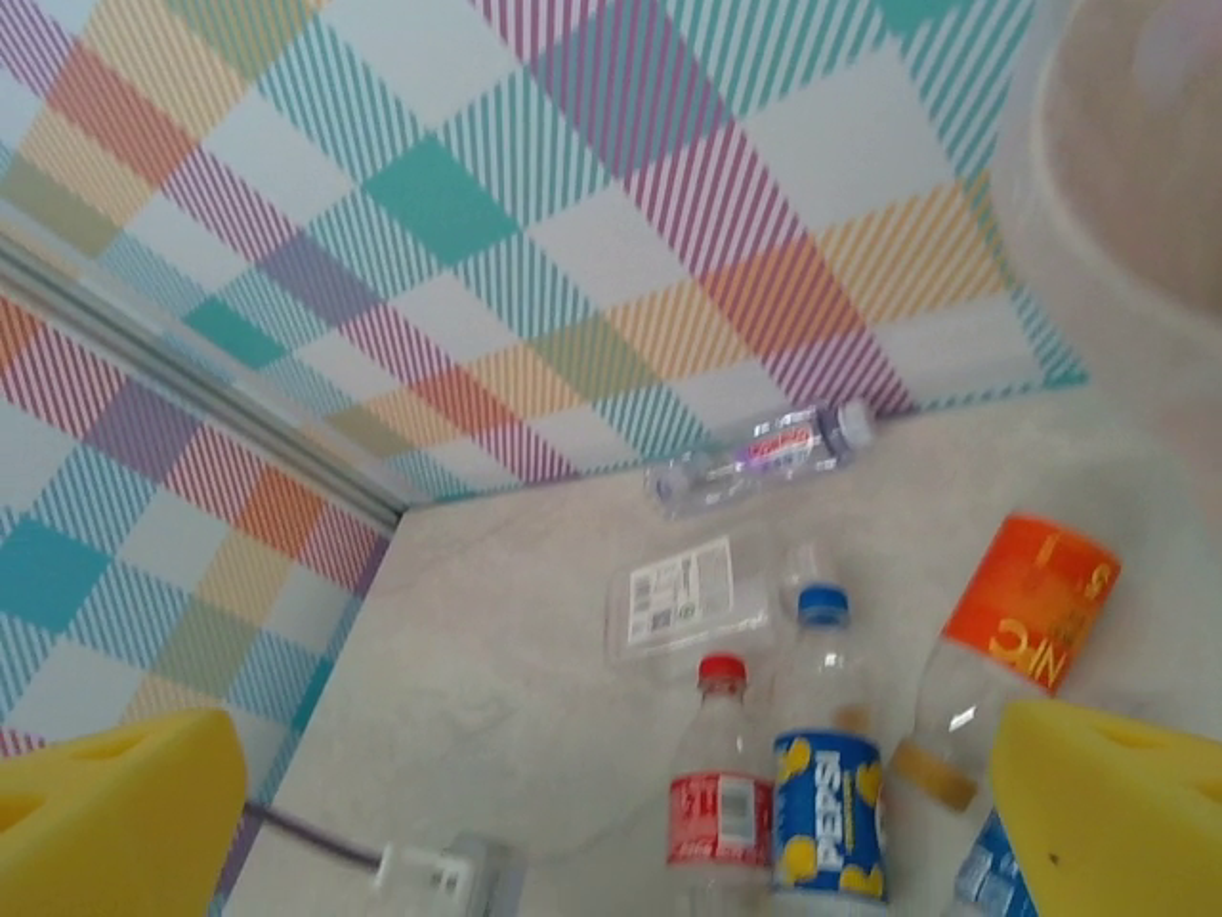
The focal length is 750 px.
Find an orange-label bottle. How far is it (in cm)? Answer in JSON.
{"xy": [1041, 583], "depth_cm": 36.4}
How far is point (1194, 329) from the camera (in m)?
0.138
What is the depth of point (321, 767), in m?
0.764
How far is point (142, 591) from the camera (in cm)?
77.8
